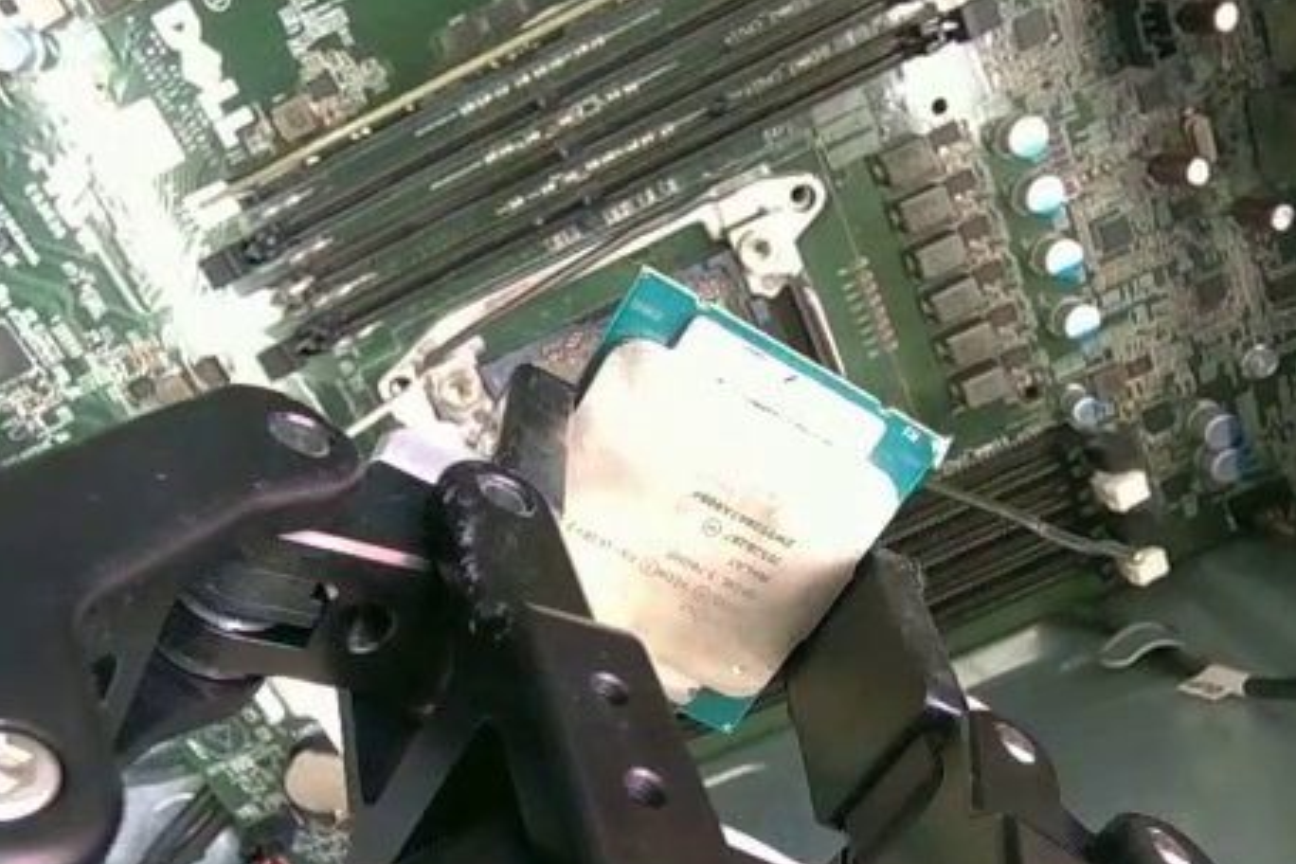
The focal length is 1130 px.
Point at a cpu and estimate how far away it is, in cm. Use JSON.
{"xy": [743, 541], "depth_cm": 14.9}
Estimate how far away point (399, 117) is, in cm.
22.2
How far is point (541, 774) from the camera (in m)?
0.080
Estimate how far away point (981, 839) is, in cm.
10.5
